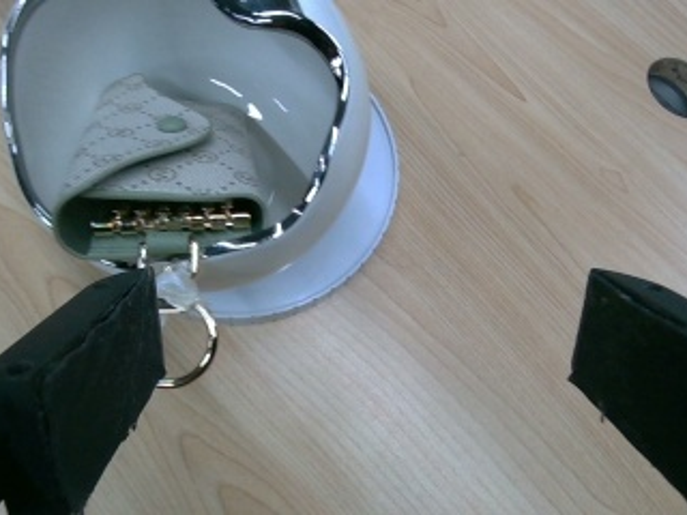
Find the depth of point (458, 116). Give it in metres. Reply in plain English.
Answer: 0.284 m or so.
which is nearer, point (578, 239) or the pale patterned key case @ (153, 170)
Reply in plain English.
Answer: That's the pale patterned key case @ (153, 170).
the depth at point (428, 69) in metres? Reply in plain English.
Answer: 0.291 m from the camera.
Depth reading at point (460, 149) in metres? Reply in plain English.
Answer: Looks like 0.277 m.
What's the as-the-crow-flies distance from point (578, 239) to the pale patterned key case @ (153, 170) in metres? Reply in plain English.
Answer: Somewhere around 0.232 m.
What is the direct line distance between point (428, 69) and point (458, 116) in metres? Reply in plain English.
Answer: Estimated: 0.037 m.
